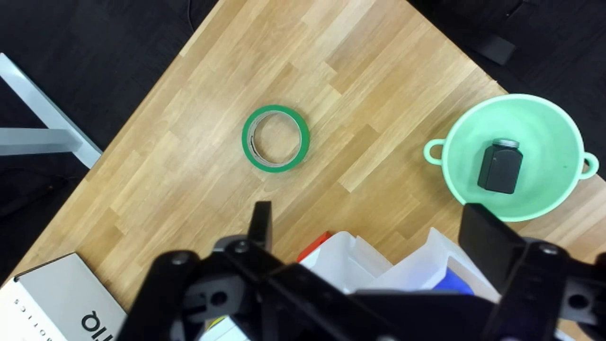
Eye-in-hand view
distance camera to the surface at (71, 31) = 1427 mm.
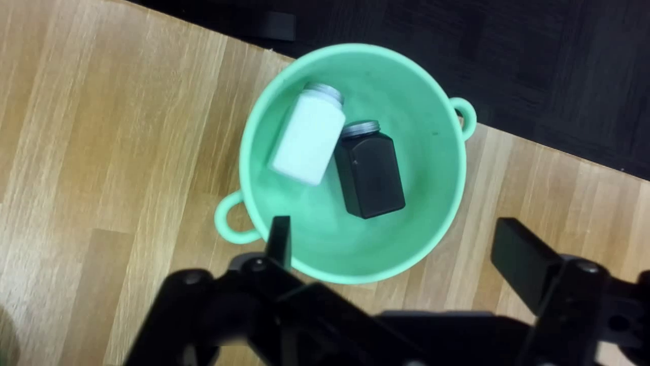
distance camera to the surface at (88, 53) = 250 mm.
